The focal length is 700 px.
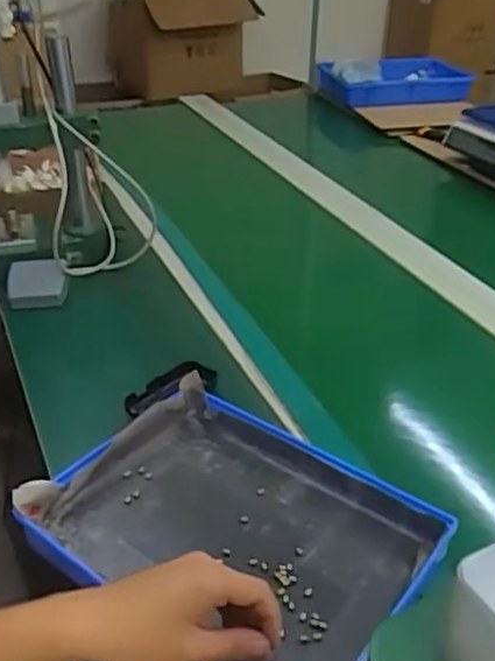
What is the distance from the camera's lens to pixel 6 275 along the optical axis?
105.7 cm

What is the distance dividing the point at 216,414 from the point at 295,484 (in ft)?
0.381

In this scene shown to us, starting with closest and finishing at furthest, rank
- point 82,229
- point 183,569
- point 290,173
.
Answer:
point 183,569
point 82,229
point 290,173

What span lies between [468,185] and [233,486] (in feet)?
4.355

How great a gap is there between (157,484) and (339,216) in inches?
30.17

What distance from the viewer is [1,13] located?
0.986 metres

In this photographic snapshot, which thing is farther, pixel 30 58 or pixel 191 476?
pixel 30 58

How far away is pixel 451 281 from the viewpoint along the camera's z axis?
111.8cm

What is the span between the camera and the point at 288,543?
0.633 metres

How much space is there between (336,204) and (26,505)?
2.958 ft

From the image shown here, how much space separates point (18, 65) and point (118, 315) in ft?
1.236

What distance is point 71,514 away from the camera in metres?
0.662

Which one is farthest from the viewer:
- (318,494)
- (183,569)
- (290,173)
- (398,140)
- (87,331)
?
(398,140)

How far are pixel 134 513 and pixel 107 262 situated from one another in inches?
20.75

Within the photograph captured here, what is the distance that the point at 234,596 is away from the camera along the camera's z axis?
0.481 m

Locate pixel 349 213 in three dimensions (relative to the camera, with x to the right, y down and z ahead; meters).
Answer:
(0.191, -0.216, 1.302)

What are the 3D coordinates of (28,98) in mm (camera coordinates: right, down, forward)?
(-316, -335, 1027)

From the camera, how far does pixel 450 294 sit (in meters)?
1.121

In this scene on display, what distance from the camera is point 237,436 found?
0.744 meters

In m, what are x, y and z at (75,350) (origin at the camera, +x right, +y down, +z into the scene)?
(-0.229, 0.027, 0.940)

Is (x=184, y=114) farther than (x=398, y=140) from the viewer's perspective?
Yes

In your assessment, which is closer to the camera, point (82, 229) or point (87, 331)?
point (87, 331)

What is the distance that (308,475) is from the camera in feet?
2.314
